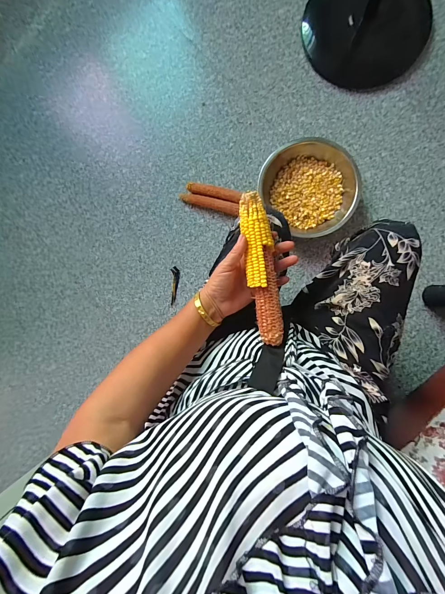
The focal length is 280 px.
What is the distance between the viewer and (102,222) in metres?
0.909

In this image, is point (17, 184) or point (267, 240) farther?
point (17, 184)

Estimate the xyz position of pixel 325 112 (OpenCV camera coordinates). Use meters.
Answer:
(0.318, -0.569, 0.852)

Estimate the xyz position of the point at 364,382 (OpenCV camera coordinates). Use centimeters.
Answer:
(20.7, 12.4, 40.2)

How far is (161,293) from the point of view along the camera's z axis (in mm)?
885

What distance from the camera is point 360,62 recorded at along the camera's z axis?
942 millimetres

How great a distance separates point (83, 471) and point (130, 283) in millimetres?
756

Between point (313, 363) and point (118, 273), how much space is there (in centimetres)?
71.5

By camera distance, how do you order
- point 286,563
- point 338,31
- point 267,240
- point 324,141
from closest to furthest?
point 286,563 → point 267,240 → point 324,141 → point 338,31

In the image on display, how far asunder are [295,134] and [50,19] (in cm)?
95.5

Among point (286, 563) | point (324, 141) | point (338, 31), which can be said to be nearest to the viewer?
point (286, 563)

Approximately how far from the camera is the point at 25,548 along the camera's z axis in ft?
0.487

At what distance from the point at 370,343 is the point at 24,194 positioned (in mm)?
1126

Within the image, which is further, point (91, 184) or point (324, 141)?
point (91, 184)

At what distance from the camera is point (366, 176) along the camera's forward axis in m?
0.833

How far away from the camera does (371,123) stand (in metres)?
0.836

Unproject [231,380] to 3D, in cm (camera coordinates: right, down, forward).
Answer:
(1.1, 10.4, 34.2)

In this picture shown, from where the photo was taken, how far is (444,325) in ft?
2.641

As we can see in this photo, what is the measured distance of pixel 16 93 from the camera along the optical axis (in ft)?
3.176

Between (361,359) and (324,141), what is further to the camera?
(324,141)

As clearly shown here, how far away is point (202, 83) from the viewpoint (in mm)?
896

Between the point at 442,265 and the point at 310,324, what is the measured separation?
600mm

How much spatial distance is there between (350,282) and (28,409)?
3.374ft
